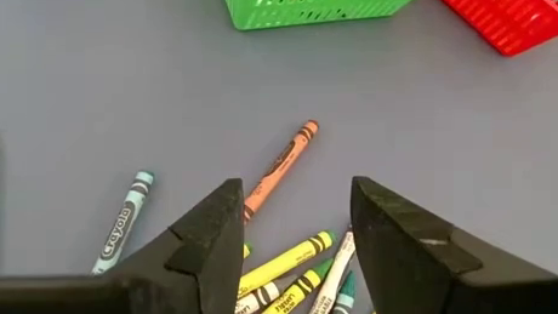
How far apart are the orange crayon located at (278, 166) and the spot at (272, 232) in real space, point to point, in metres? The distance is about 0.036 m.
camera to the orange crayon located at (278, 166) distance pls
Measure in metres. Maybe 0.222 m.
Tell me which of the spot at (30, 230) and the spot at (415, 79) is more distant from the lens. That would be the spot at (415, 79).
Range to the spot at (545, 0), in metres? Maybe 0.261 m.
What's the range from the camera to the spot at (272, 232), in metres? 0.213 m.
